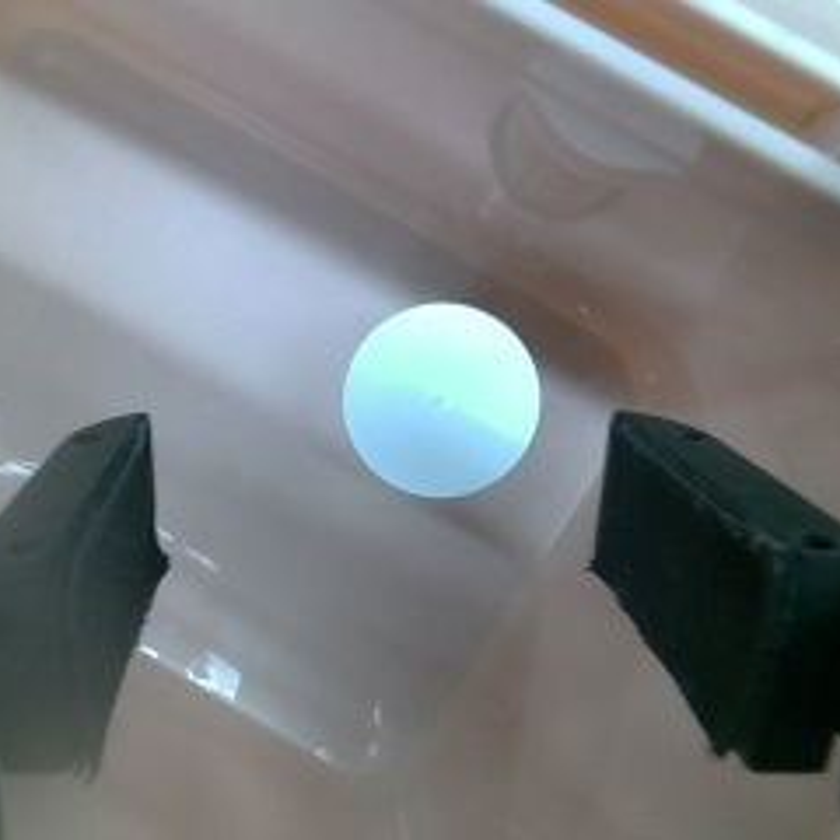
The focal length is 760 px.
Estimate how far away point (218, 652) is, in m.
0.222
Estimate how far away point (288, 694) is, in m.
0.221
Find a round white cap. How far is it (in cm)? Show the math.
Location: (439, 400)
Endpoints: (344, 400), (540, 400)
Size in the image = 540 - 344 = 196 px
Real size: about 3.9 cm
Distance from the camera = focal length * real size / size in the image = 760 * 3.9 / 196 = 15.1 cm
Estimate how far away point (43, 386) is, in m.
0.218
